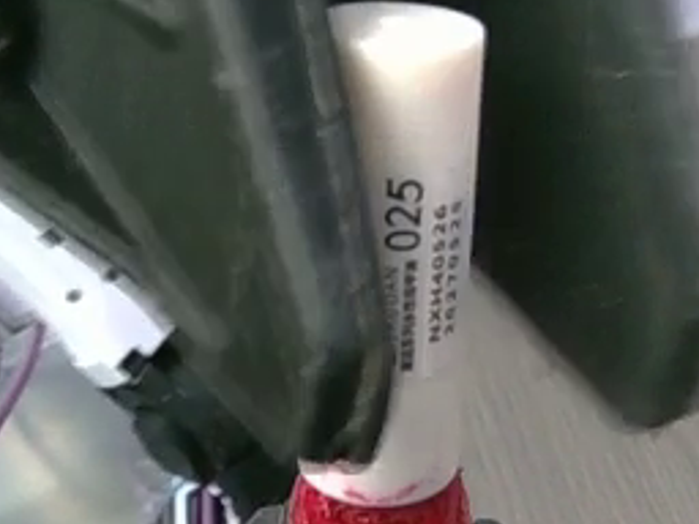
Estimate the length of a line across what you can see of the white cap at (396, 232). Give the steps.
True size ≈ 4.6 cm
Opposite edges: (378, 506), (411, 5)
Size in pixels = √((411 - 378)² + (506 - 5)²) = 502 px
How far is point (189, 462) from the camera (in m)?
0.515
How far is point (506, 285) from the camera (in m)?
0.106
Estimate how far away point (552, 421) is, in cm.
55.9
